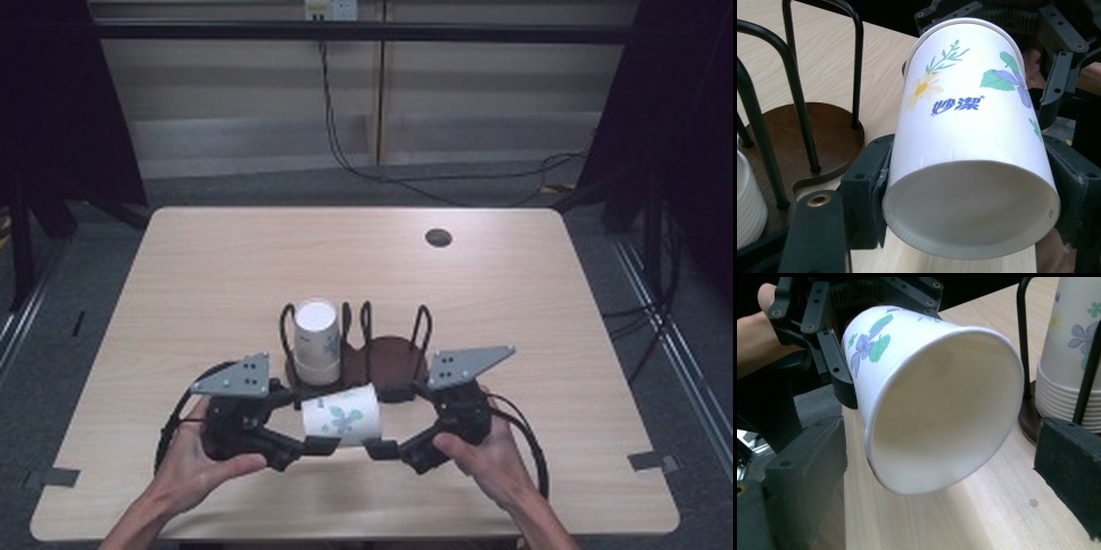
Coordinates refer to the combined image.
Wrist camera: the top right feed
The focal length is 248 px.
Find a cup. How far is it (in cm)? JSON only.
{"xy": [967, 141], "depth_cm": 6.2}
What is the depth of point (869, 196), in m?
0.07
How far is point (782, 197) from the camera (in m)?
0.17
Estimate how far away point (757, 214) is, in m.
0.16
